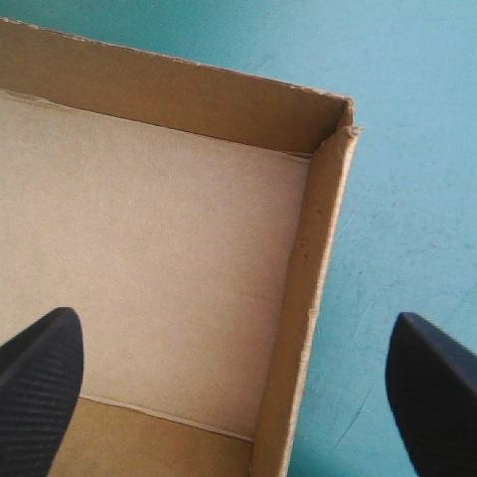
<question>Could you tell me how far to the left or right the box at pixel (150, 193) is from the fingers?
a: right by 5.3 centimeters
b: left by 5.3 centimeters</question>
<answer>b</answer>
<question>Report the distance the box at pixel (150, 193) lies ahead of the fingertips along the gripper's heading.
a: 39.3 centimeters
b: 19.4 centimeters</question>
<answer>b</answer>
